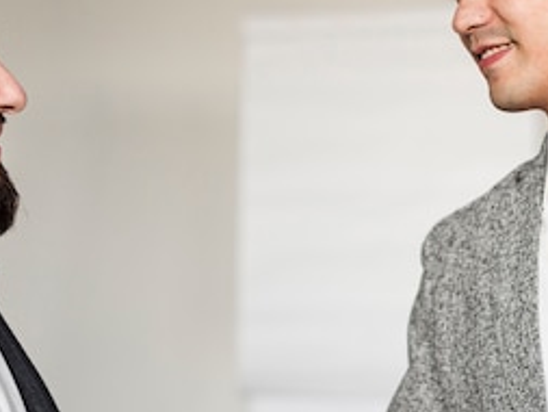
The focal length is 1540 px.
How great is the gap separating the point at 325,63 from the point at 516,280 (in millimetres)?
2498

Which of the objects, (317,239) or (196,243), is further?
(196,243)

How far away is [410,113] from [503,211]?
241 centimetres

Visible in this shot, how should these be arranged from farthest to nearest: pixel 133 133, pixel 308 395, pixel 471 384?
pixel 133 133 → pixel 308 395 → pixel 471 384

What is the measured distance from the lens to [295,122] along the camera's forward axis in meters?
4.47

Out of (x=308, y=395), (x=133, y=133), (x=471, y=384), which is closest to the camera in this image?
(x=471, y=384)

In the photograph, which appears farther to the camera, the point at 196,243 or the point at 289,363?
the point at 196,243

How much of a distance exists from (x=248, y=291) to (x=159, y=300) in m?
0.89

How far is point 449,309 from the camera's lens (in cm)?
210

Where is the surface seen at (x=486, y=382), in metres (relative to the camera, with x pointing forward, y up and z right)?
(1.99, -0.23, 0.27)

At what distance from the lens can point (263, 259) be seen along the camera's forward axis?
175 inches

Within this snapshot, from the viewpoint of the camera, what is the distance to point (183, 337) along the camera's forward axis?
17.3 feet

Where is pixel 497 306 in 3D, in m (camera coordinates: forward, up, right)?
(2.00, -0.13, 0.29)

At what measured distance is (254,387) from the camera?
4.42 m

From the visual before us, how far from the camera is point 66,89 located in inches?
203

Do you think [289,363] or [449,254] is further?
[289,363]

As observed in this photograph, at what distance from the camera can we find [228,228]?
17.3 ft

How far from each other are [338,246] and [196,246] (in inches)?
35.2

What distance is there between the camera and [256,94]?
4444mm

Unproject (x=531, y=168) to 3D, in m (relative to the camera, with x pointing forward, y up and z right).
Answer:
(2.13, 0.05, 0.35)

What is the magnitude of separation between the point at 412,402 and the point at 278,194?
234cm

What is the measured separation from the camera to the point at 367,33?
4451 mm

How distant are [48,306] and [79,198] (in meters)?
0.38
